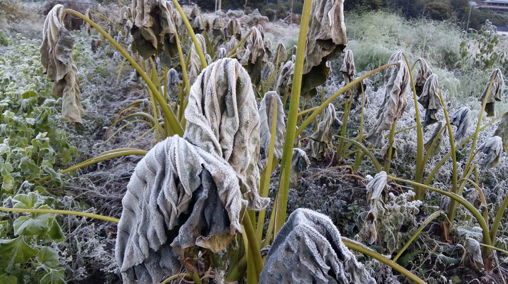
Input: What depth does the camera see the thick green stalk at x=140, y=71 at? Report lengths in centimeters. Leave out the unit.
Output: 122.3
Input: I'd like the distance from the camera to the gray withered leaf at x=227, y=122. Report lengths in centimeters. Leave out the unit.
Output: 88.4
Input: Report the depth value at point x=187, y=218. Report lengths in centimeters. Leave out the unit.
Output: 79.3
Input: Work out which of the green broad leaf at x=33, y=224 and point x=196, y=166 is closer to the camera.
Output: point x=196, y=166
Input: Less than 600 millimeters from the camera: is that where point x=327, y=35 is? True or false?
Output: False
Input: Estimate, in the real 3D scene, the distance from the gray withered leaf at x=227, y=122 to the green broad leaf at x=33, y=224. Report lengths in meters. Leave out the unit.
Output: 0.497
